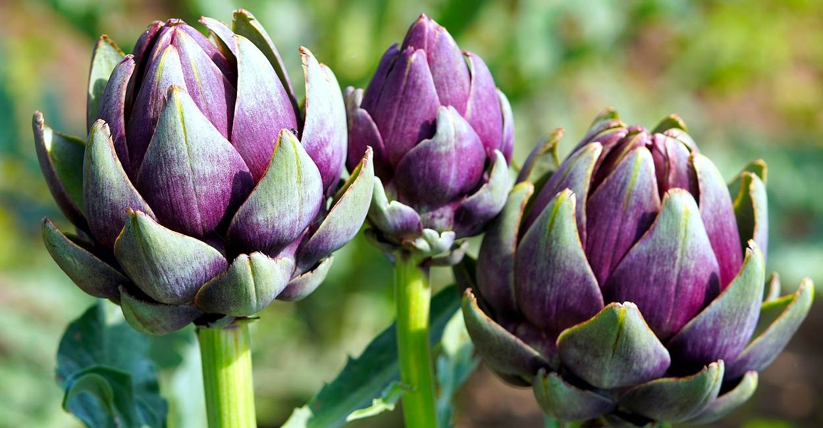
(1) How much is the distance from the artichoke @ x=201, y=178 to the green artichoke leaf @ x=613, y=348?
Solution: ~13.4 cm
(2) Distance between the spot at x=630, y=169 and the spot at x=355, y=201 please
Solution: Somewhere around 9.0 cm.
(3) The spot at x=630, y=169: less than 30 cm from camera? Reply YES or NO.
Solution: NO.
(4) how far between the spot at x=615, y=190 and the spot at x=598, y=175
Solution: Best guess: 1.5 cm.
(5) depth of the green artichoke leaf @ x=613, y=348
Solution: It's about 41.4 cm away.
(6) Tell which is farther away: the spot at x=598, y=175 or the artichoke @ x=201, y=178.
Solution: The spot at x=598, y=175 is the farther one.
